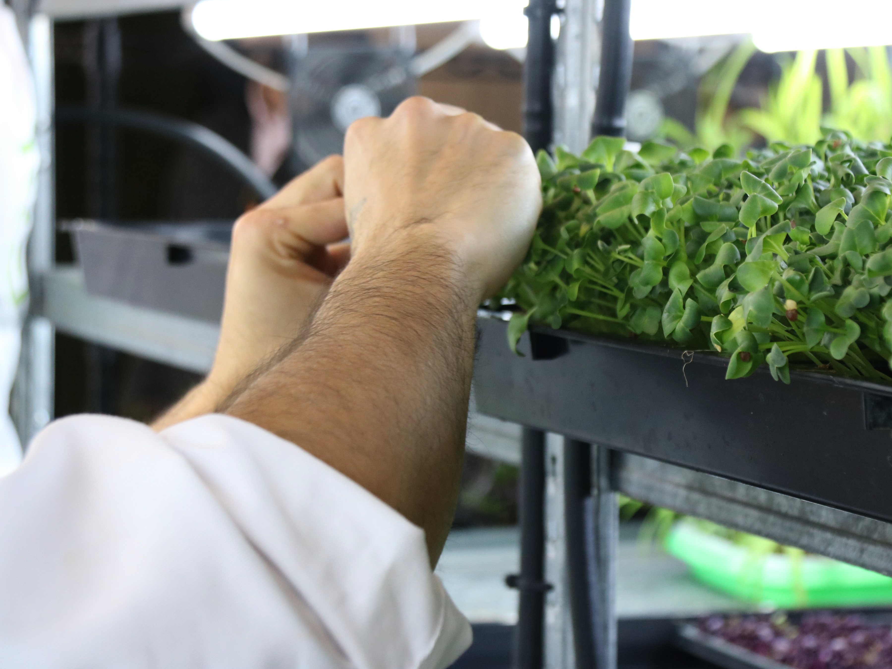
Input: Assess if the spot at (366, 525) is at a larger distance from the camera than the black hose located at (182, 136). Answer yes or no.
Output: No.
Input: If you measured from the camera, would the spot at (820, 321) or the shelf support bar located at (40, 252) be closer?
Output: spot at (820, 321)
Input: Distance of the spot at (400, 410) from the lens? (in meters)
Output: 0.727
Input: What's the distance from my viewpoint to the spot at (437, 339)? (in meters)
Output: 0.750
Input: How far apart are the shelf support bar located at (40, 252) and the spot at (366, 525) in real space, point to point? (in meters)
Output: 0.776
